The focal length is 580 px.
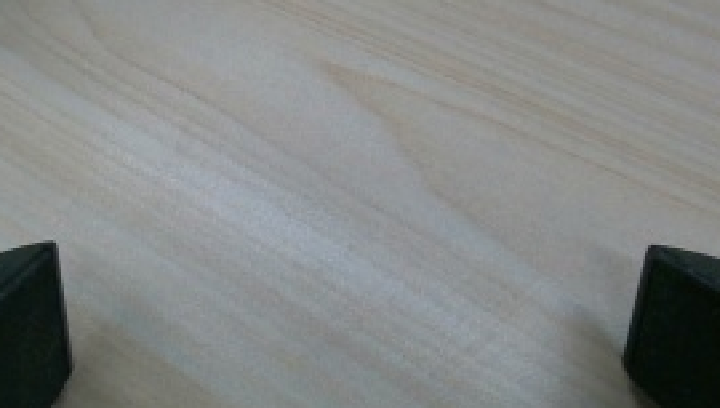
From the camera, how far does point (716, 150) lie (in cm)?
12.7

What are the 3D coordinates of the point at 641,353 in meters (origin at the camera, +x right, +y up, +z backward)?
(0.041, -0.022, -0.088)

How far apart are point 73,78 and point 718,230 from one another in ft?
0.44

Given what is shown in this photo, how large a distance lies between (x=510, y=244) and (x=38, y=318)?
8.2cm

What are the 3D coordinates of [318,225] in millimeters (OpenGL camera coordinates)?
(-8, -4, -111)

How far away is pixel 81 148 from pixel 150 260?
31mm

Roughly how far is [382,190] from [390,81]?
0.03 metres

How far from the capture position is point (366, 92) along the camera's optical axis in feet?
0.42

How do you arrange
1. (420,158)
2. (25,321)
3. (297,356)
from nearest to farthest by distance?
(25,321) → (297,356) → (420,158)

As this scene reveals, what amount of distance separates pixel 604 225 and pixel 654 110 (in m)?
0.03

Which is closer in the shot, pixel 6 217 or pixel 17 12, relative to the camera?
pixel 6 217

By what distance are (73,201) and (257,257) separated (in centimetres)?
3.9

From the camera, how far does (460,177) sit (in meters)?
0.12

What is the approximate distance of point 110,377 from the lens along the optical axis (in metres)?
0.09

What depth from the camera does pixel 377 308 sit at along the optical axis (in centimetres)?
10.4

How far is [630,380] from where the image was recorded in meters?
0.10

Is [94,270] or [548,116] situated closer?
[94,270]

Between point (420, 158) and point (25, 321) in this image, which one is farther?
point (420, 158)

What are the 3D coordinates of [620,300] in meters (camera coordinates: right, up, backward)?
(0.046, -0.017, -0.109)

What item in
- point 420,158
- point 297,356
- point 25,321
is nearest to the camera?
point 25,321

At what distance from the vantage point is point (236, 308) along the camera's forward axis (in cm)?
10.1

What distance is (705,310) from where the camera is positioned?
0.249 ft

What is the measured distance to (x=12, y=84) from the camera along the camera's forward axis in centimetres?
12.1
